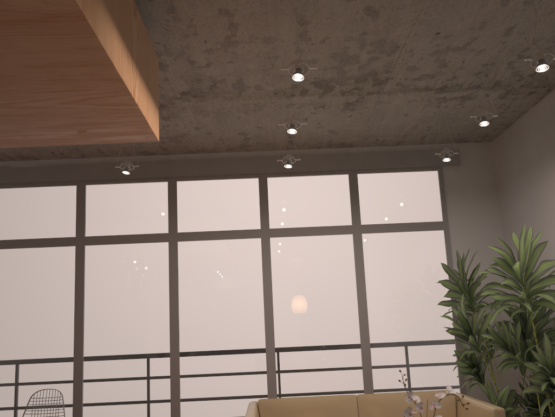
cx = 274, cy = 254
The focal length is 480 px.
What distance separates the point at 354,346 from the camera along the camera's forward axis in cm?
512

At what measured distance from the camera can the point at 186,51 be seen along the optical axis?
3.46 metres

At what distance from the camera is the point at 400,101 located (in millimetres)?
4383

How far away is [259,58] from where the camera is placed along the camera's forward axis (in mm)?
3583

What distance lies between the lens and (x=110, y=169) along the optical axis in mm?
5355

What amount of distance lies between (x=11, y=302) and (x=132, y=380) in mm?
1565

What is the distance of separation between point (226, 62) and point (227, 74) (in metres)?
0.16

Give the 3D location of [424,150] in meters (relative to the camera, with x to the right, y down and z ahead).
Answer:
(1.72, -1.20, 5.47)

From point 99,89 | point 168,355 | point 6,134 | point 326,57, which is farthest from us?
point 168,355

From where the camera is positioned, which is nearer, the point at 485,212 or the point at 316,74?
the point at 316,74

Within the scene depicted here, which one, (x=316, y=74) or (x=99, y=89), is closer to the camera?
(x=99, y=89)

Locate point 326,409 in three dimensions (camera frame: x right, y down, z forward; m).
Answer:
(0.41, 1.23, 3.82)

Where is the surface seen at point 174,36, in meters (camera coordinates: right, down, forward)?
(-0.68, -1.49, 3.27)

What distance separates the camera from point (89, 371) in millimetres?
5061

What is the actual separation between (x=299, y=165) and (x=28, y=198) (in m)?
3.04

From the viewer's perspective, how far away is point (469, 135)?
5270mm

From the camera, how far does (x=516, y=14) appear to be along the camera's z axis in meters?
3.20

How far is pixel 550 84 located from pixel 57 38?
159 inches

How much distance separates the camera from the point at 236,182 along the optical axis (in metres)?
5.39

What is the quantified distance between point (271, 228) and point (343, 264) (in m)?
0.89

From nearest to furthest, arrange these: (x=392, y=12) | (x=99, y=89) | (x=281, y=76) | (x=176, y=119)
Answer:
(x=99, y=89) → (x=392, y=12) → (x=281, y=76) → (x=176, y=119)

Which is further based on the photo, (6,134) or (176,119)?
(176,119)

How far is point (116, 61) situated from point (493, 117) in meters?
3.96
